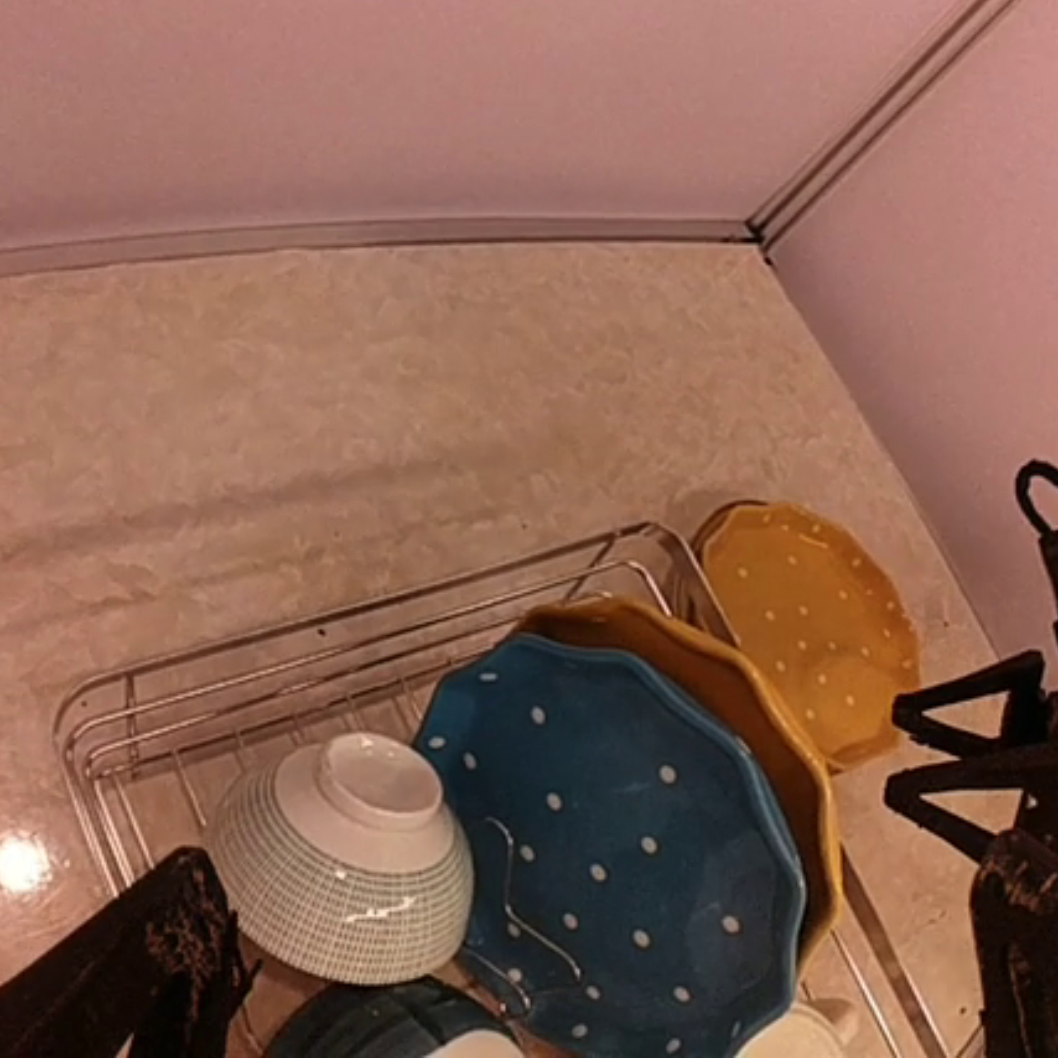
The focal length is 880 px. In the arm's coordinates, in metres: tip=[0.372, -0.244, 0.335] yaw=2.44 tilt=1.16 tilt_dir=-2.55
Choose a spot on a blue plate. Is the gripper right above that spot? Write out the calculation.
Blue plate: at (642, 858)
Going straight down, the gripper lands at: (213, 955)
Gap right in the picture ~ 0.137 m
Gap up in the picture ~ 0.045 m
Picture right, in the arm's axes = (cos(yaw), sin(yaw)) = (cos(2.44), sin(2.44)) = (-0.764, 0.645)
Picture up, in the arm's axes = (-sin(yaw), cos(yaw)) = (-0.645, -0.764)
Move = gap right * picture right + gap up * picture up = 0.137 * (-0.764, 0.645) + 0.045 * (-0.645, -0.764) = (-0.134, 0.054) m
New position = tip + move = (0.372, -0.244) + (-0.134, 0.054) = (0.238, -0.190) m
Length of the move = sqrt((-0.134)**2 + 0.054**2) = 0.144 m
Lined up (within 0.02 m)? 0.144 >= 0.02, so no
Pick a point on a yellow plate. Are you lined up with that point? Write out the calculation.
Yellow plate: at (709, 667)
Going straight down, the gripper lands at: (213, 955)
Gap right in the picture ~ 0.134 m
Gap up in the picture ~ 0.105 m
Picture right, in the arm's axes = (cos(yaw), sin(yaw)) = (cos(2.44), sin(2.44)) = (-0.764, 0.645)
Picture up, in the arm's axes = (-sin(yaw), cos(yaw)) = (-0.645, -0.764)
Move = gap right * picture right + gap up * picture up = 0.134 * (-0.764, 0.645) + 0.105 * (-0.645, -0.764) = (-0.170, 0.006) m
New position = tip + move = (0.372, -0.244) + (-0.170, 0.006) = (0.202, -0.238) m
Length of the move = sqrt((-0.170)**2 + 0.006**2) = 0.170 m
Lined up (within 0.02 m)? 0.170 >= 0.02, so no
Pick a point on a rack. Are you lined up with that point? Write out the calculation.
Rack: at (157, 734)
Going straight down, the gripper lands at: (213, 955)
Gap right in the picture ~ -0.039 m
Gap up in the picture ~ 0.090 m
Picture right, in the arm's axes = (cos(yaw), sin(yaw)) = (cos(2.44), sin(2.44)) = (-0.764, 0.645)
Picture up, in the arm's axes = (-sin(yaw), cos(yaw)) = (-0.645, -0.764)
Move = gap right * picture right + gap up * picture up = -0.039 * (-0.764, 0.645) + 0.090 * (-0.645, -0.764) = (-0.028, -0.094) m
New position = tip + move = (0.372, -0.244) + (-0.028, -0.094) = (0.344, -0.338) m
Length of the move = sqrt((-0.028)**2 + (-0.094)**2) = 0.098 m
Lined up (within 0.02 m)? 0.098 >= 0.02, so no
